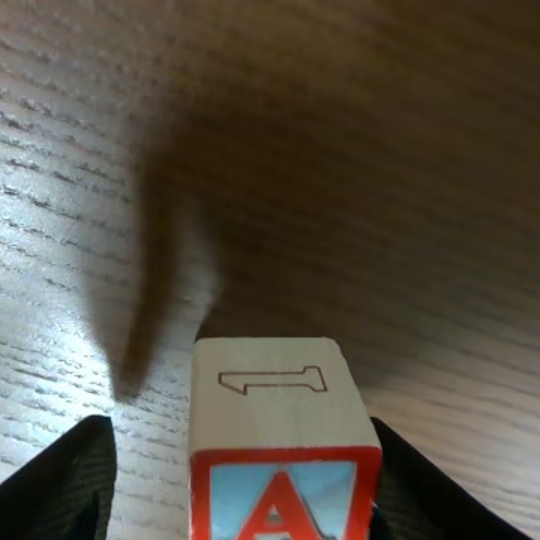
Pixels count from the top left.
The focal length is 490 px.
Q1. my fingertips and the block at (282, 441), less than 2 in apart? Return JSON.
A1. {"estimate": true}

